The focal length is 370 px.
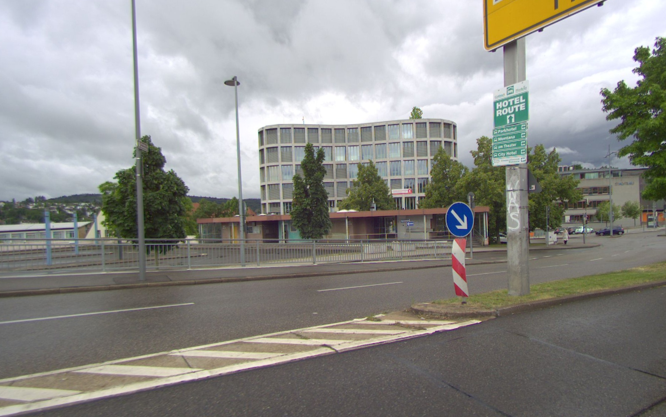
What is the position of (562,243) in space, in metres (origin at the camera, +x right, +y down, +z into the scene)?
(23.09, 3.40, 36.76)

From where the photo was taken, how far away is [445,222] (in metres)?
6.61

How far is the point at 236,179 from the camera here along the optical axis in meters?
15.0

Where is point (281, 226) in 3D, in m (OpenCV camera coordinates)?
(-5.23, 1.80, 37.57)

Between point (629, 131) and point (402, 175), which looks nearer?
point (629, 131)

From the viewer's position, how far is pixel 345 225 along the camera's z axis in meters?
35.3

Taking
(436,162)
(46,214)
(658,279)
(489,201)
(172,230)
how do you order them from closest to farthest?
(658,279), (172,230), (46,214), (489,201), (436,162)

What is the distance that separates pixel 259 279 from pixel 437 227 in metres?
40.0

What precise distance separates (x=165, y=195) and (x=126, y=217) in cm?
137

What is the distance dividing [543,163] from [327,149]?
43.3 metres

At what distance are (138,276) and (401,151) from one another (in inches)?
2721

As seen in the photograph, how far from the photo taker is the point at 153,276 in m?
10.3

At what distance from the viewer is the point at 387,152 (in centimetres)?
7562

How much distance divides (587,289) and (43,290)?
11967mm

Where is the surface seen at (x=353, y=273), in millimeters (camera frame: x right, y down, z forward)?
(683, 2075, 12071)

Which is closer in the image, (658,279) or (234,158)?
(658,279)

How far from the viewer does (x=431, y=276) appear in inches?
451

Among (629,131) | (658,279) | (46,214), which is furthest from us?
(46,214)

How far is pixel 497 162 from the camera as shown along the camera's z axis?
7.52m

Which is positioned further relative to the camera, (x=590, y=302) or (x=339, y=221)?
(x=339, y=221)

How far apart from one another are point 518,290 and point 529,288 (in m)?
0.60

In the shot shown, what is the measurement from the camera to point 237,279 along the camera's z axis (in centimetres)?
1081

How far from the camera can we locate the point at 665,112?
12.2 meters
